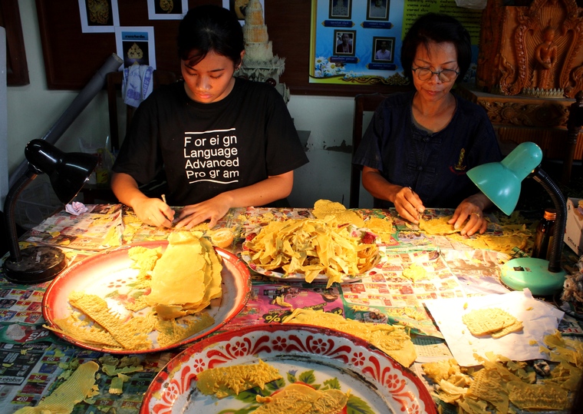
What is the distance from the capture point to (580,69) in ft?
8.77

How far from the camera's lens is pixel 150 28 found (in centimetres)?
332

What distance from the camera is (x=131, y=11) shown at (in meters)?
3.30

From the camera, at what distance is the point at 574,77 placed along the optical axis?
2711 millimetres

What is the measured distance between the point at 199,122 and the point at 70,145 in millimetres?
1963

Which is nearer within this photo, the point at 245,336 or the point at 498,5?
the point at 245,336

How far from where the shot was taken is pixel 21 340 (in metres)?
1.19

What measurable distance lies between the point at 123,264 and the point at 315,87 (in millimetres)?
2245

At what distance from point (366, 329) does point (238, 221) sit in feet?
2.69

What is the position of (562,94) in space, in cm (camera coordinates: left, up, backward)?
(-160, 66, -274)

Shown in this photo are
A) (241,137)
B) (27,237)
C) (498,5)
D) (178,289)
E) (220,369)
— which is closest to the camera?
(220,369)

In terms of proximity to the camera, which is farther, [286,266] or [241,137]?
[241,137]

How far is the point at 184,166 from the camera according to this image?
7.47 feet

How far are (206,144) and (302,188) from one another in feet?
5.15

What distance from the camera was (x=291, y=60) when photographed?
3.33 metres

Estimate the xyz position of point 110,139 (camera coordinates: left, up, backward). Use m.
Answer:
(1.37, 0.51, -3.52)

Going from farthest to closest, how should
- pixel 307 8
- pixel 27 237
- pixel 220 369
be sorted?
pixel 307 8 → pixel 27 237 → pixel 220 369

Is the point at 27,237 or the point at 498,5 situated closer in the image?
the point at 27,237

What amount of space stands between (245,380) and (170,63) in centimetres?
284

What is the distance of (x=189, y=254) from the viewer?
56.3 inches

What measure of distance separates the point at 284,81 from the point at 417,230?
1.93 meters

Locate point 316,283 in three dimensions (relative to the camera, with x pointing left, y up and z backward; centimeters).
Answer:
(-8, -24, -146)

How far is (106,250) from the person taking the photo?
5.17ft
